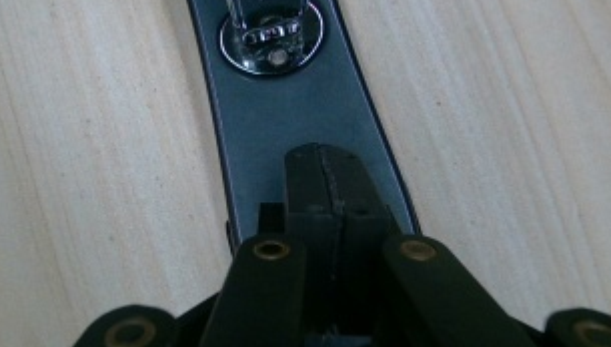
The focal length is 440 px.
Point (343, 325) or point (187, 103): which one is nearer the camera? Point (343, 325).
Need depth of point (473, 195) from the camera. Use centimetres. 13.2 centimeters.
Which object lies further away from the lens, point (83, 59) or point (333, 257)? Point (83, 59).
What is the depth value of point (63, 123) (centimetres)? 12.6 centimeters.
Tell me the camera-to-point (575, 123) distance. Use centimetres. 13.5 centimeters.
